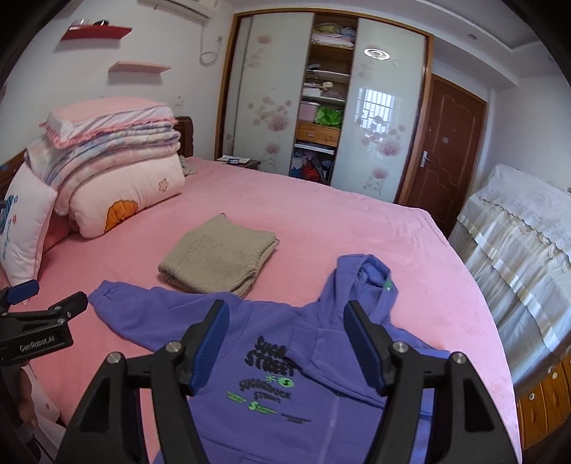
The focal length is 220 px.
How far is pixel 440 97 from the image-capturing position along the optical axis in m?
1.647

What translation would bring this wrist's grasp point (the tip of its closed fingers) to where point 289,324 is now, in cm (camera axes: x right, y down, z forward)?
(0.5, 12.6, 30.2)

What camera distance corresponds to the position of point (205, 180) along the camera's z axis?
126.6 cm

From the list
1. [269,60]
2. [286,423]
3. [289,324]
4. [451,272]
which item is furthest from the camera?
[269,60]

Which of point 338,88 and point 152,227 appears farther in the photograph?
point 338,88

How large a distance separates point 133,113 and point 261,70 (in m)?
1.683

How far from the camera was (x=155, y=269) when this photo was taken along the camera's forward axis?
1.735 ft

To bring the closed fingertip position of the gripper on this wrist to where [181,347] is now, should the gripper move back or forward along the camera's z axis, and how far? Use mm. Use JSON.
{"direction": "back", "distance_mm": 61}

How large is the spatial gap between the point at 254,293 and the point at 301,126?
1944mm

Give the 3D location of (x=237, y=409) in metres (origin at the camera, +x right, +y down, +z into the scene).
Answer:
(-0.076, 0.258, 0.266)

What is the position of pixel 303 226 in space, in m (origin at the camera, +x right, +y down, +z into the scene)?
(0.070, -0.077, 0.873)

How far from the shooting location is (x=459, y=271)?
692mm

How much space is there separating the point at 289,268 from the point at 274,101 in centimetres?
189.8

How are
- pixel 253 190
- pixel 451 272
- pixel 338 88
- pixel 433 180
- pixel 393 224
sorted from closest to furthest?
pixel 451 272, pixel 393 224, pixel 253 190, pixel 338 88, pixel 433 180

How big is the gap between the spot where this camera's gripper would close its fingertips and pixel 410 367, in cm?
8.2

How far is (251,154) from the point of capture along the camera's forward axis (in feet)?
7.063

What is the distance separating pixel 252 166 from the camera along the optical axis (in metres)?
1.967

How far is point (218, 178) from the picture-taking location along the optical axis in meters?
1.321

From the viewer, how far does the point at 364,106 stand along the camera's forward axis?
5.276 ft

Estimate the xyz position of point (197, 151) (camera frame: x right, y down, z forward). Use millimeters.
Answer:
(-895, -955, 1933)

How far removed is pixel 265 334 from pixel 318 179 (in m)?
2.173

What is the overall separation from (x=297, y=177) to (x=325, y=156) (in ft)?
1.294

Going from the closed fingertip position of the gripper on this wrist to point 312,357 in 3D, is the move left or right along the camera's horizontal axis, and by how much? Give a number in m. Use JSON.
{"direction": "right", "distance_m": 0.048}

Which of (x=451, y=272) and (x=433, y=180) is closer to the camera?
(x=451, y=272)

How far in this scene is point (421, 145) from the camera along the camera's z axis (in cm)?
204.4

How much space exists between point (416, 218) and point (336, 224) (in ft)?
2.055

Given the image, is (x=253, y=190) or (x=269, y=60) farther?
(x=269, y=60)
